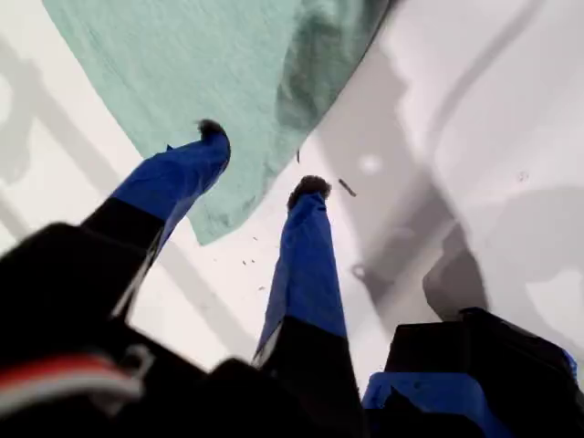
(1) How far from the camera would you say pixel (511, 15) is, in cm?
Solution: 20.8 cm.
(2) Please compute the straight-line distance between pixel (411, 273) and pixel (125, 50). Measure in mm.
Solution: 251 mm.
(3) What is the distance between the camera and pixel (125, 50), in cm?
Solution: 31.8 cm.
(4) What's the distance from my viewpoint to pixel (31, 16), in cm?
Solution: 34.1 cm.
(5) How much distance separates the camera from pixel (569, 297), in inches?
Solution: 9.8 in.
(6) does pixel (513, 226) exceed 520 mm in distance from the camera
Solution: No.
